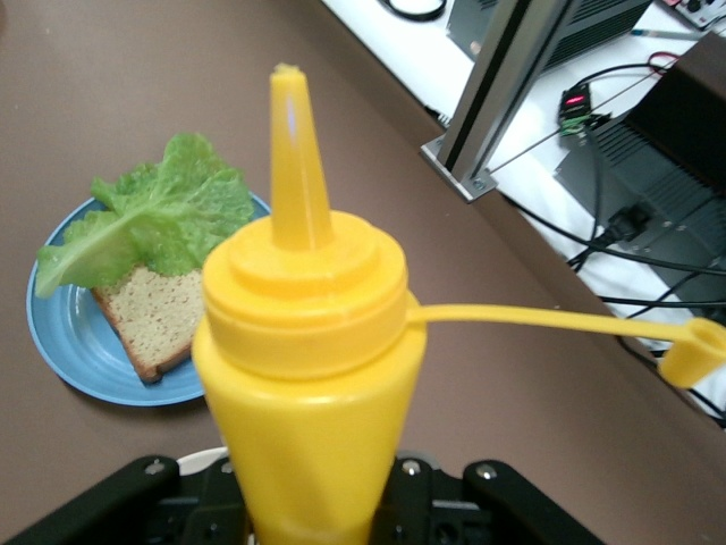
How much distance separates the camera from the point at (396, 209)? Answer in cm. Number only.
43.1
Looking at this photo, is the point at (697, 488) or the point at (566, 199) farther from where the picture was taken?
point at (566, 199)
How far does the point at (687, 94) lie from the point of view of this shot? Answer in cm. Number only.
39.4
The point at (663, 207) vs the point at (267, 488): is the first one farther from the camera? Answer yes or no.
Yes
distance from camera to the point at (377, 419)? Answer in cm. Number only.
7.6
